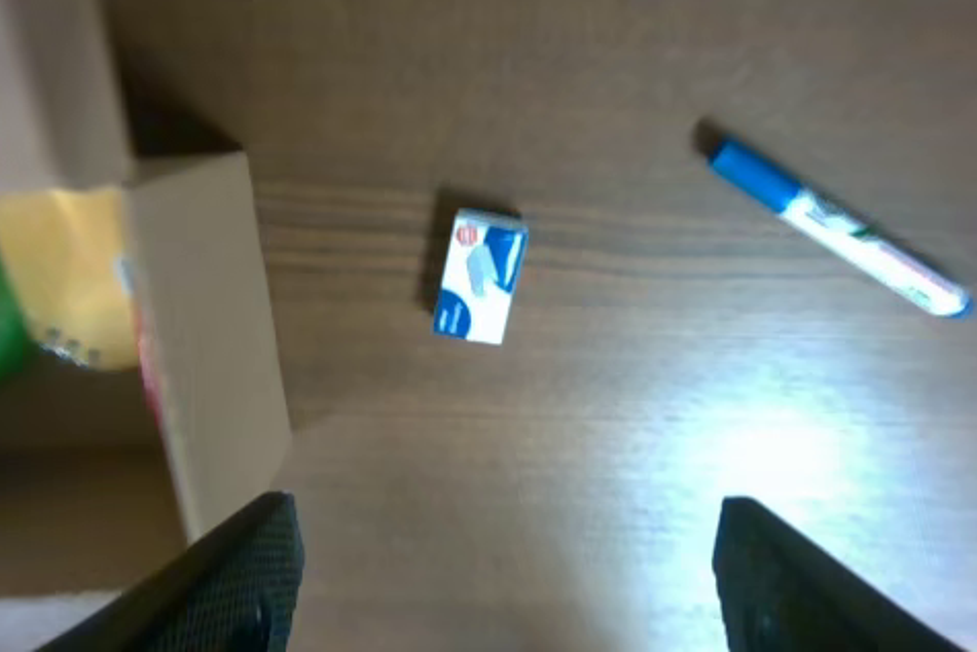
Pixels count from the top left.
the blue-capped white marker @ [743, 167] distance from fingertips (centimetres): 21.5
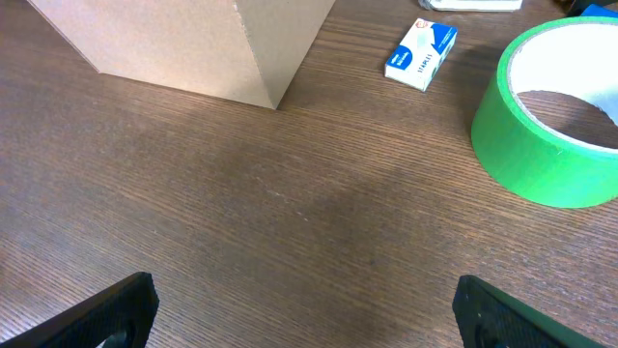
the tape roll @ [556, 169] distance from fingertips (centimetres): 13.7
